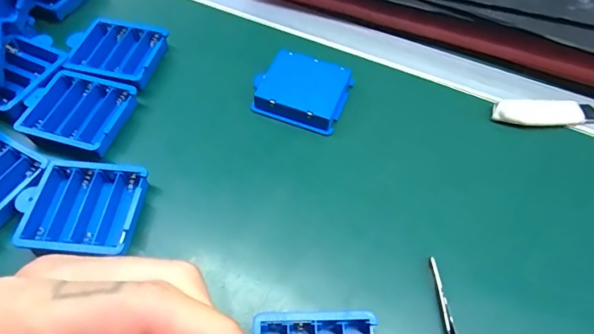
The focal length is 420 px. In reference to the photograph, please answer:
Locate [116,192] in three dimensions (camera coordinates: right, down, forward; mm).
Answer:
(-123, 18, 284)

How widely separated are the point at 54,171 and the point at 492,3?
357mm

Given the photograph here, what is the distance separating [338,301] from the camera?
0.258 m

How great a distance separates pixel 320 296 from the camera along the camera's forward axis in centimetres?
26.0

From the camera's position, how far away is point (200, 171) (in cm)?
31.2

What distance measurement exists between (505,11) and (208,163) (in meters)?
0.269

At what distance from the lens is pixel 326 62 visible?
1.141 feet

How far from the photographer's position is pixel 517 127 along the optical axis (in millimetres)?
336

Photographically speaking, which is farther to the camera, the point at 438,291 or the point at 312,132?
the point at 312,132

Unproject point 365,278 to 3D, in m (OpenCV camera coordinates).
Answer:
(0.043, 0.071, 0.265)

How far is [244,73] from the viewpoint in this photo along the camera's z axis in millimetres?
358

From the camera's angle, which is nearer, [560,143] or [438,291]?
[438,291]

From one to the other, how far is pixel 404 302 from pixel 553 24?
0.844 ft

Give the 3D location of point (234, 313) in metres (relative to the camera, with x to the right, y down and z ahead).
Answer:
(-0.038, 0.088, 0.251)

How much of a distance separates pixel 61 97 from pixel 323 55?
0.697 feet

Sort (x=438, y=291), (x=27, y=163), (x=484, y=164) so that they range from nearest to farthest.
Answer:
(x=438, y=291) → (x=27, y=163) → (x=484, y=164)

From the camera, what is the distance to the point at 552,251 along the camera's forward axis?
0.281 m

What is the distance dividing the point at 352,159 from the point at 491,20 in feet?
0.566

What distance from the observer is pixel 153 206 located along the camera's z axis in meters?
0.296

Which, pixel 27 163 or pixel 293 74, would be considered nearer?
pixel 27 163

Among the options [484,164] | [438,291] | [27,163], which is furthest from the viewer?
[484,164]

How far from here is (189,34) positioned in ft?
1.274

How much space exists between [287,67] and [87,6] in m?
0.219
